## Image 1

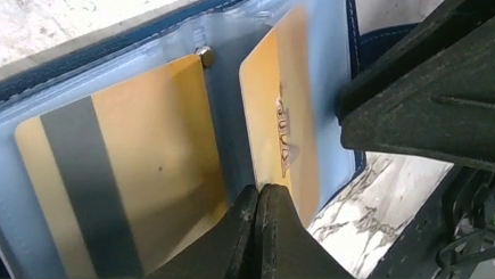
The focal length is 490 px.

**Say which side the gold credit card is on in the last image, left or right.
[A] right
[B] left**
[B] left

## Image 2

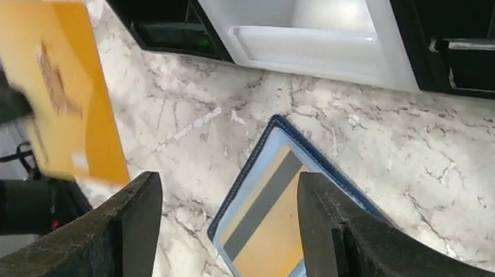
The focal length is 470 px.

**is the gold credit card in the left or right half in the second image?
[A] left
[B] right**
[A] left

